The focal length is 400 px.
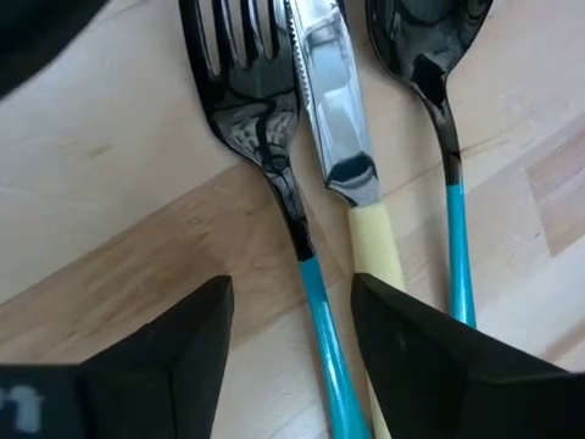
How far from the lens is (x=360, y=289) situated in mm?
99

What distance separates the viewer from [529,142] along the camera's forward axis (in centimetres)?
13.0

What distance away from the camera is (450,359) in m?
0.065

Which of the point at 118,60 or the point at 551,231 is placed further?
the point at 551,231

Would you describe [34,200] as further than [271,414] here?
No

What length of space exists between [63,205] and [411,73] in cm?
9.1

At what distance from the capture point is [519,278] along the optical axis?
0.140m

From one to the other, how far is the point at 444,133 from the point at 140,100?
0.263 feet

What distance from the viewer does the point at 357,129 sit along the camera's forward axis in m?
0.102

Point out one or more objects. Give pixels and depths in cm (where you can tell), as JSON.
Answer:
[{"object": "fork", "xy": [272, 135]}, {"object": "spoon", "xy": [424, 50]}, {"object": "knife", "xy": [333, 111], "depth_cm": 9.9}]

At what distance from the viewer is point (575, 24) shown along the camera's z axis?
0.127m

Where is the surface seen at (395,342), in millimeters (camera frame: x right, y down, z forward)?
(21, 25, 82)

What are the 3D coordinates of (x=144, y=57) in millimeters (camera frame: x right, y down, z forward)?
(-33, -36, 84)

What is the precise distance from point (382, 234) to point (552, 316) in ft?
0.283

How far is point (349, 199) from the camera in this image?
0.106m

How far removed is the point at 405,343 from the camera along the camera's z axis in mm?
78

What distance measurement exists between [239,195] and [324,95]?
32 mm

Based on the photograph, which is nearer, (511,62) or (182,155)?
(182,155)
